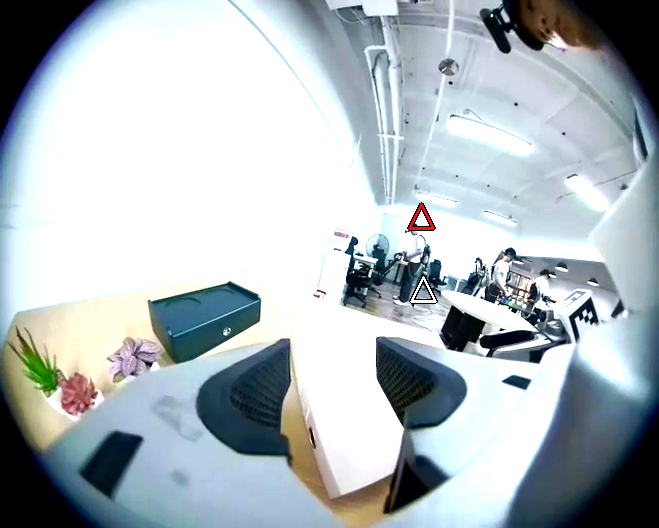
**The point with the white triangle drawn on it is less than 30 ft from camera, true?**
Yep

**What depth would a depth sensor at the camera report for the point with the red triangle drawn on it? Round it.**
15 ft

